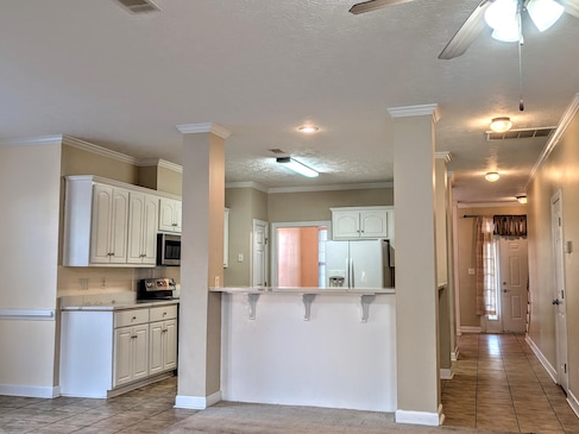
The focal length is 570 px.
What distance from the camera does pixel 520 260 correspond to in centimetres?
1148

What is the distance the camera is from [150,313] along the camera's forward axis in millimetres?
6082

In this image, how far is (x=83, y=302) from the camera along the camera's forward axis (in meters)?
5.78

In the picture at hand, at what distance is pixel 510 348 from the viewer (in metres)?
9.03

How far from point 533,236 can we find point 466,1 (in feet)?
21.2

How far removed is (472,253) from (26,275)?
28.9 ft

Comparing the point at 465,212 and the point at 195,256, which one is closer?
the point at 195,256

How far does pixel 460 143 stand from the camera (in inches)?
236

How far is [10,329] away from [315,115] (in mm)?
3735

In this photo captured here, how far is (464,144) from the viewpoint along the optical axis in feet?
19.8

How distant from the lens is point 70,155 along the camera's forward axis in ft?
19.1

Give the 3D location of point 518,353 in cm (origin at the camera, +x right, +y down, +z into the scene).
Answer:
(343, 205, 852)

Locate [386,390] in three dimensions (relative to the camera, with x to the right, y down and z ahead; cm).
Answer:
(84, 149, 488)

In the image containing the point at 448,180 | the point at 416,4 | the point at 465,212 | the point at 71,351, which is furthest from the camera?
the point at 465,212

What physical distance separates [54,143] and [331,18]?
147 inches

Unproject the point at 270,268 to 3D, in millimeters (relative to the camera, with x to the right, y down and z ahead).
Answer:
(-320, 856, 9473)

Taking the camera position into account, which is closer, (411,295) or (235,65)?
(235,65)

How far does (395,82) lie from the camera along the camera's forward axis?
13.3 feet

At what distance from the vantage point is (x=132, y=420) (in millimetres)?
4667

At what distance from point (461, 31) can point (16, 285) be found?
503 centimetres

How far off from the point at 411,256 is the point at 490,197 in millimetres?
6752

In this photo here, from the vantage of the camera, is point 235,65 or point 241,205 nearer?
point 235,65

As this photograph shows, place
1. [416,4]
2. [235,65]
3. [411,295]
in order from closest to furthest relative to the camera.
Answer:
[416,4] < [235,65] < [411,295]
